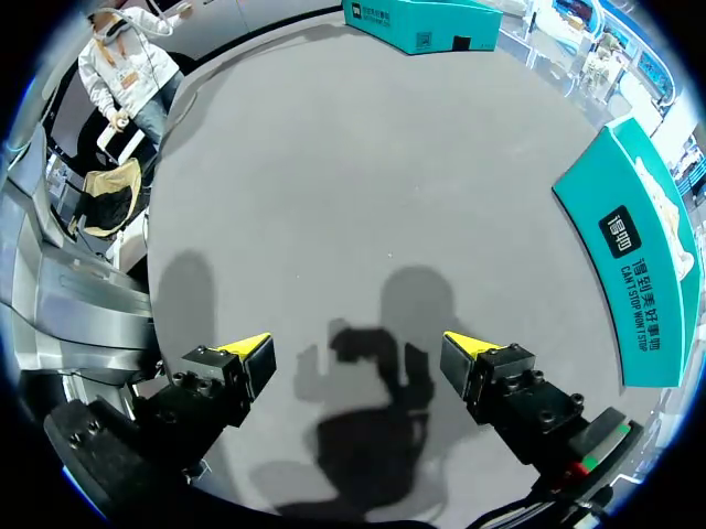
(1) Depth reading at point x=226, y=282?
Solution: 9.8 inches.
(2) How far does point x=321, y=85 lie from the point of view of this shot?
Solution: 13.7 inches.
(3) Point x=515, y=176 from point x=223, y=142, distance?
Solution: 18.4 inches.
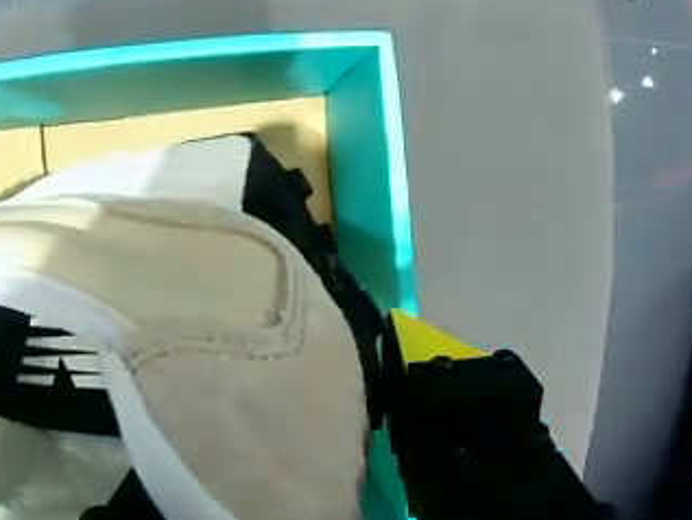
(4) Depth reading at point x=123, y=121?
Solution: 11.2 inches.
(5) How far does point x=516, y=42 lie from the point of view of this shot?
Solution: 13.7 inches.
(6) Point x=372, y=178 from point x=516, y=42, distance?
Solution: 9.0 inches.
